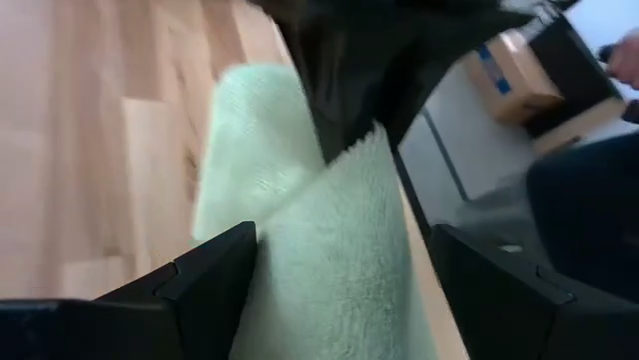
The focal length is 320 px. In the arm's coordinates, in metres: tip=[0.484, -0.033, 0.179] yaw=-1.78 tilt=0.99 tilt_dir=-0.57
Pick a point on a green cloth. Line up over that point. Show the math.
Green cloth: at (329, 261)
Where the gripper would land: (352, 239)
Gap right in the image ≈ -0.009 m
Gap up in the image ≈ -0.009 m
Image right, in the arm's axes = (cos(yaw), sin(yaw)) = (cos(-1.78), sin(-1.78)) = (-0.208, -0.978)
Image up, in the arm's axes = (-sin(yaw), cos(yaw)) = (0.978, -0.208)
Move = gap right × image right + gap up × image up = -0.009 × (-0.208, -0.978) + (-0.009) × (0.978, -0.208) = (-0.007, 0.011) m
Target = tip + move = (0.484, -0.033) + (-0.007, 0.011) = (0.477, -0.022) m
Length of the move = √((-0.007)² + 0.011²) = 0.013 m
Lined up before the move (within 0.02 m)? 0.013 < 0.02, so yes
